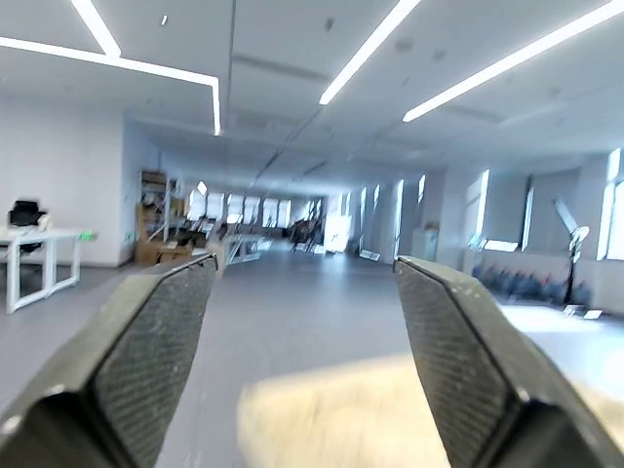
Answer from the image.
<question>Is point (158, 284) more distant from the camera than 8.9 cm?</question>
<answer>no</answer>
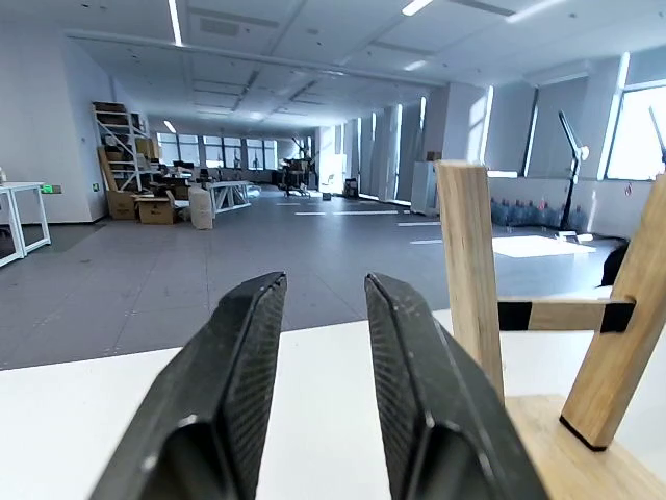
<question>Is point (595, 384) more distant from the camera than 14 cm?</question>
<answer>yes</answer>
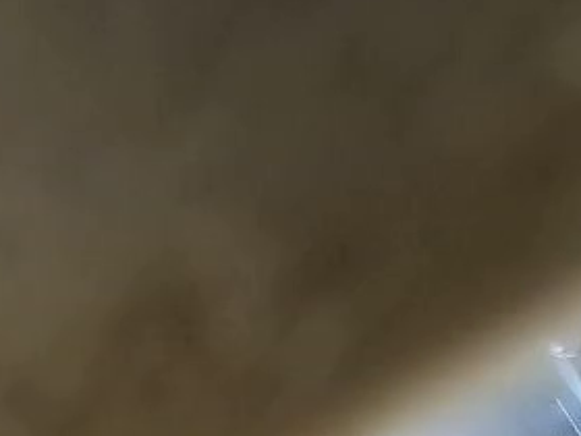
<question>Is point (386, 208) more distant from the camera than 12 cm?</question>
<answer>no</answer>
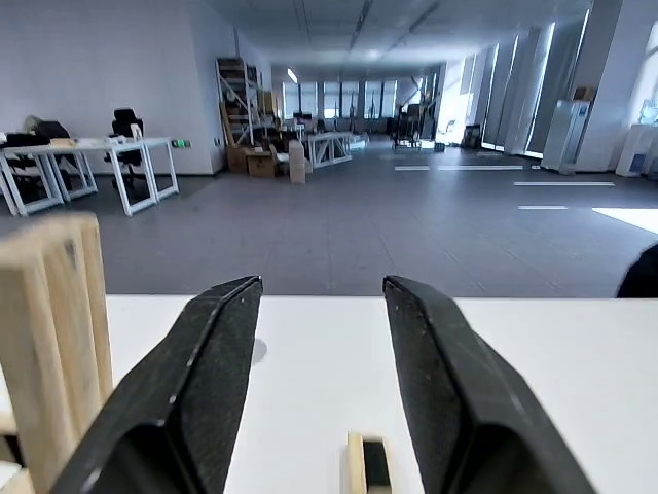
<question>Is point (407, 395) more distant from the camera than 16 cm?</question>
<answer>no</answer>
